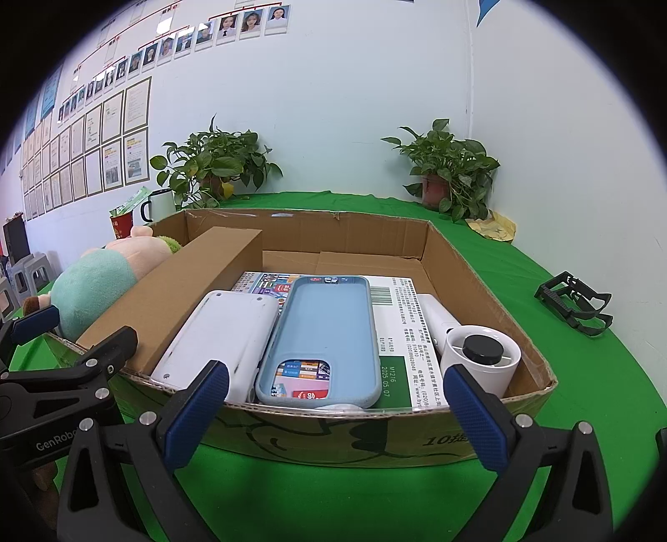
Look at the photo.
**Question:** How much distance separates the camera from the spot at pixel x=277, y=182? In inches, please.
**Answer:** 41.2 in.

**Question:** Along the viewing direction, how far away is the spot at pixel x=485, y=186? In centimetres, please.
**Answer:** 74.5 cm from the camera.

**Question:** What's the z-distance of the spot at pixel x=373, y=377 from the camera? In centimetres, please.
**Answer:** Approximately 15.0 cm.

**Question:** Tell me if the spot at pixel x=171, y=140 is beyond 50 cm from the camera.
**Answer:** Yep

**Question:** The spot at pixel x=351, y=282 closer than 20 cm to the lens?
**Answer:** Nope

